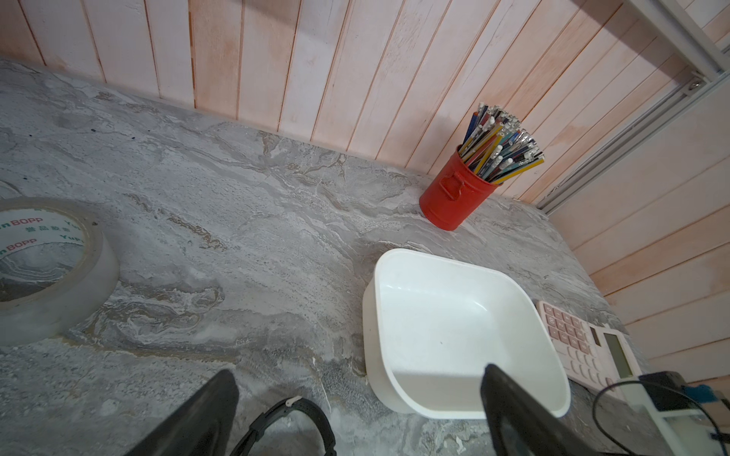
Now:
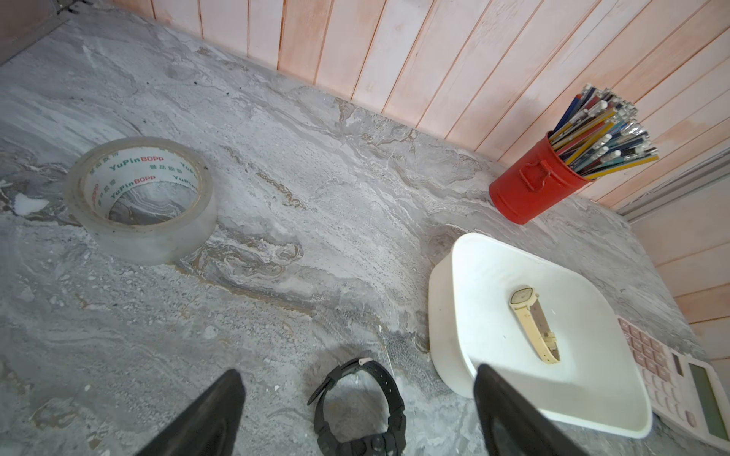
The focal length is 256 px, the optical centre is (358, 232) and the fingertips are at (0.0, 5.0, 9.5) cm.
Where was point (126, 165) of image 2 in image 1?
out of view
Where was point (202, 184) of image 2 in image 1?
[90, 242]
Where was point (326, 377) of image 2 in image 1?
[249, 429]
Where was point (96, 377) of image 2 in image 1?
out of view
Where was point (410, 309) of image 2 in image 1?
[346, 334]
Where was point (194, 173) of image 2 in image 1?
[82, 230]
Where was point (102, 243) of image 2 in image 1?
out of view
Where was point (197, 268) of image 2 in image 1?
[92, 336]
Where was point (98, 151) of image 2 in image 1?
out of view
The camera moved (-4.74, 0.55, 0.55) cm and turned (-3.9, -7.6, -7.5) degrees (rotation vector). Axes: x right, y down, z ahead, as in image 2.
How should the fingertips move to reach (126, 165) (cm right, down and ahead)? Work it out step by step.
Match in image 1: out of view, so can't triangulate
Estimated depth ≈ 22.5 cm
Right of the camera ≈ -20.5 cm
Down from the camera ≈ -5.6 cm
Offset = (right, down, depth) − fingertips = (-20.5, -5.6, 22.5) − (0.0, 5.0, 9.5) = (-20.5, -10.6, 13.0) cm
Between the fingers? no
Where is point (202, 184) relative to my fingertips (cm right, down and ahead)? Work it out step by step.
Match in image 1: (90, 242)
Lens distortion: small
Without the rotation = (90, 242) rotated by (3.9, 7.6, 7.5) degrees = (154, 195)
Disparity in x = 154 − 202 = -48 px
Pixels from centre = 154 − 358 = -204 px
Depth = (focal length × move right − pixels from centre × move ahead) / disparity = (256 × (-4.74) − (-204) × 0.55) / (-48) = (-1213.44 − (-112.2)) / (-48) = -1101.24 / (-48) = 22.9 cm
Right of the camera ≈ -14.0 cm
Down from the camera ≈ -4.1 cm
Offset = (right, down, depth) − fingertips = (-14.0, -4.1, 22.9) − (0.0, 5.0, 9.5) = (-14.0, -9.1, 13.4) cm
Between the fingers? no
